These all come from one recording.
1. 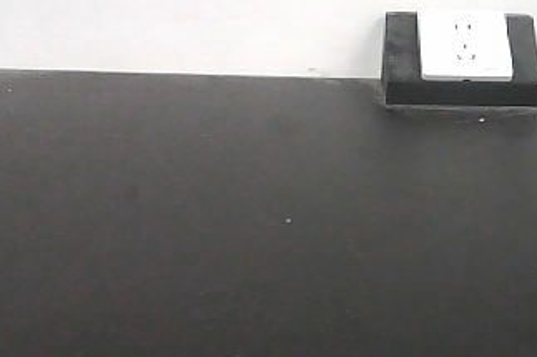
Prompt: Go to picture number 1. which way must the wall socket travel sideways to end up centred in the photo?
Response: left

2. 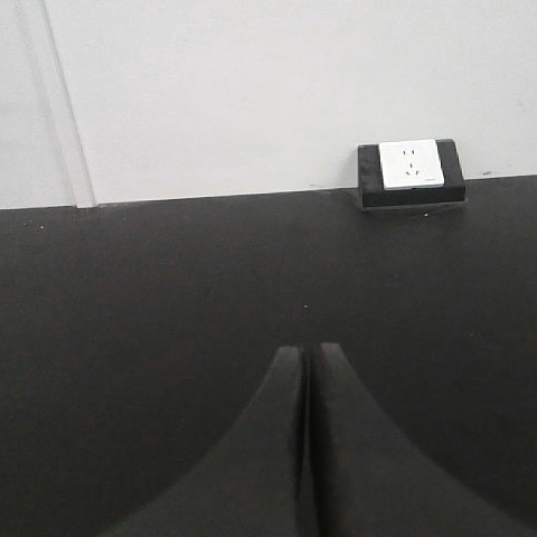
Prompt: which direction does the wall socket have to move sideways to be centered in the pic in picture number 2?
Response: left

